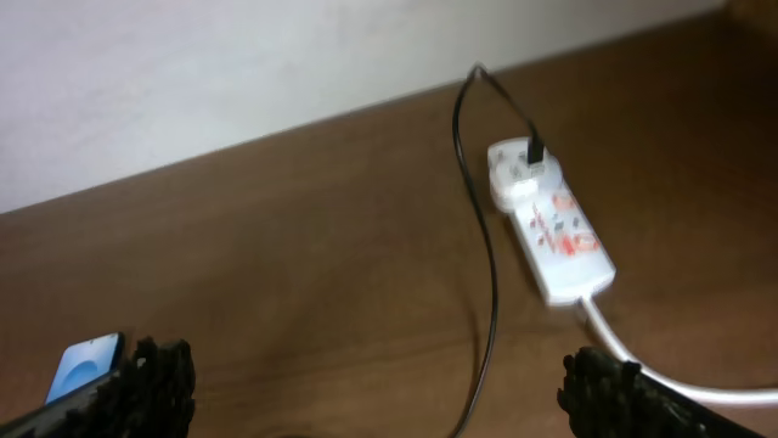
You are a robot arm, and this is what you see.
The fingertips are 10.9 inches off the table.
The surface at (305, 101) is 1.6 inches above the table.
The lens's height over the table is 14.5 inches.
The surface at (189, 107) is 3.3 inches above the table.
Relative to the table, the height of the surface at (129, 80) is 5.9 inches.
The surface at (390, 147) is 0.0 inches above the table.
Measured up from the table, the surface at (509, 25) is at 2.6 inches.
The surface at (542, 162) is 2.4 inches above the table.
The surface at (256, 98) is 2.7 inches above the table.
